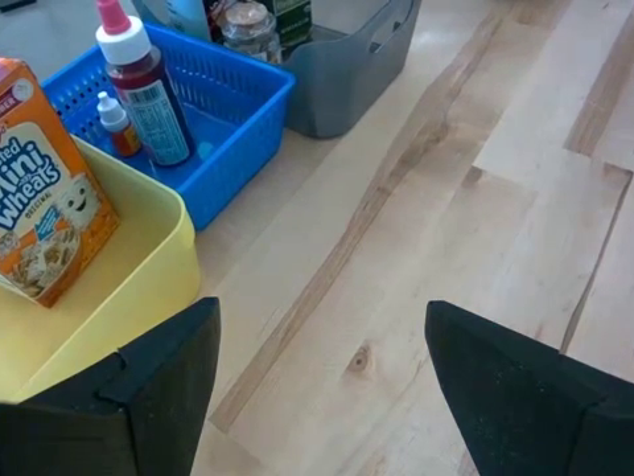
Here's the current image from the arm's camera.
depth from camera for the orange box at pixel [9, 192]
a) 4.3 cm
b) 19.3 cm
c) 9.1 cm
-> b
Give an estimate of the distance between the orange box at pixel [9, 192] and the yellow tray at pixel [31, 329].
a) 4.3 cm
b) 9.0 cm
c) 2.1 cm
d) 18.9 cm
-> b
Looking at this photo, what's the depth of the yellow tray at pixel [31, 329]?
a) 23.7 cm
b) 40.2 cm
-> a
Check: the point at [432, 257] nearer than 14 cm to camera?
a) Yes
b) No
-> b
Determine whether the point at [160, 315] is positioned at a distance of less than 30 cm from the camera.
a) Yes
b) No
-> a
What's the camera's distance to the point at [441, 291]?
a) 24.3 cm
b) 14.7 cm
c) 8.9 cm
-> a
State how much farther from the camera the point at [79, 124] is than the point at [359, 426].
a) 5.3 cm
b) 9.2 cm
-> b
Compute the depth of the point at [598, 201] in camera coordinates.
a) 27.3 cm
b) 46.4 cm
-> a
